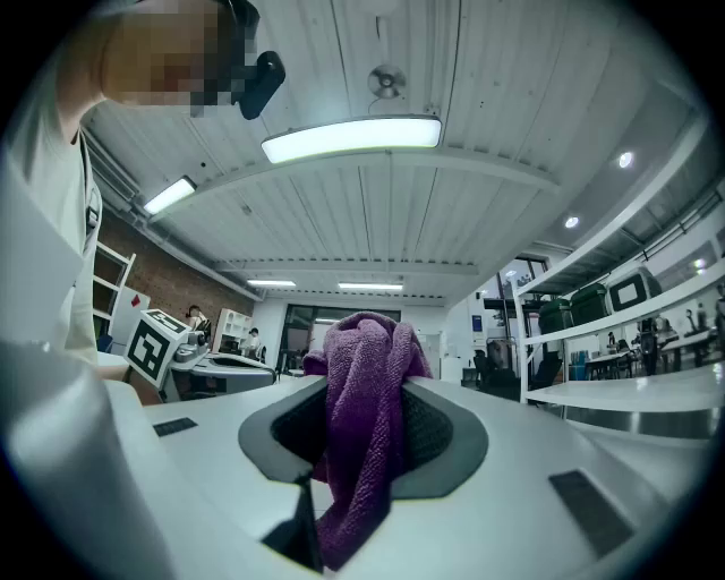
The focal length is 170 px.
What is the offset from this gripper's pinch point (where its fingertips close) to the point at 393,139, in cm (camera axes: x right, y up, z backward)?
(19.8, 99.6, -75.9)

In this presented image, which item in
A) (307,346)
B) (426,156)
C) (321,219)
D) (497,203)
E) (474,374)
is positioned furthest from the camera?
(307,346)

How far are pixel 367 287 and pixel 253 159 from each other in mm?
2556

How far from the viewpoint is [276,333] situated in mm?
4551

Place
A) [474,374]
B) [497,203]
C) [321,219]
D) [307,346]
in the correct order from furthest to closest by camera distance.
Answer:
[307,346], [474,374], [321,219], [497,203]

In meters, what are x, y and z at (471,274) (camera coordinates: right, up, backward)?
(1.911, 0.269, -2.722)

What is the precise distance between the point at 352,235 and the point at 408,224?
2.612 ft

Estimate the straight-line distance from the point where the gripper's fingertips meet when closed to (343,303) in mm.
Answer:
4733

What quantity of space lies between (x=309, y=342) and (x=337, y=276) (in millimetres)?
2138

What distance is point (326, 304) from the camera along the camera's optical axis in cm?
482.6

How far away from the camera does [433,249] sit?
99.63 inches

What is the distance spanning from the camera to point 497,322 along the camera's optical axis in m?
4.287

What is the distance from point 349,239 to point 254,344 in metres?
3.603

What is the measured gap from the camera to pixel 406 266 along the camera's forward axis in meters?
2.891

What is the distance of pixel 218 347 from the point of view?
3386 millimetres

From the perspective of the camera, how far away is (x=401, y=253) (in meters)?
2.728

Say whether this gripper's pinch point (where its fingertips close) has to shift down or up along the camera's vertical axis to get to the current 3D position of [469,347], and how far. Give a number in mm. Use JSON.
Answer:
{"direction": "down", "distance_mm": 1462}

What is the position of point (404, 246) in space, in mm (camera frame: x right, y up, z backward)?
(640, 668, -2544)

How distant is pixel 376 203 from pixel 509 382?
260.7 cm

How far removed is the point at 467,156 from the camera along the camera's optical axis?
1.025m

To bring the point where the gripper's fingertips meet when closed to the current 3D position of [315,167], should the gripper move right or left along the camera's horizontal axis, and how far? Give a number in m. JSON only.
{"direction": "left", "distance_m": 0.381}

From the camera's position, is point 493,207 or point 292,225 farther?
point 292,225

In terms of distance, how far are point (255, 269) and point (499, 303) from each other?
6.626m

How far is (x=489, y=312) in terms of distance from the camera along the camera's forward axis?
14.513 ft

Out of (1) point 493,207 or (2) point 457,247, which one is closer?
(1) point 493,207

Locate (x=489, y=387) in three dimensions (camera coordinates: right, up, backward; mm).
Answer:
(1512, -1172, -1607)

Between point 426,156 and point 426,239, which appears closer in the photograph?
point 426,156
